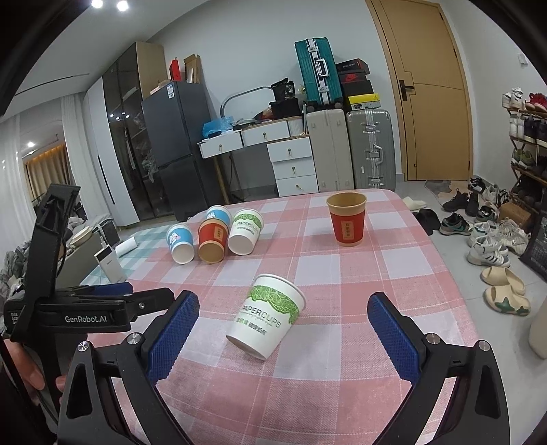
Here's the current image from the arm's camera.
The actual length of the red cup located at (x=352, y=221) is close to 10.6 cm.
Going straight from the red cup located at (x=352, y=221) to the white green-print cup located at (x=274, y=303) covers 20.8 cm.
Given the red cup located at (x=352, y=221) and the white green-print cup located at (x=274, y=303), the farther one from the lens is the red cup.
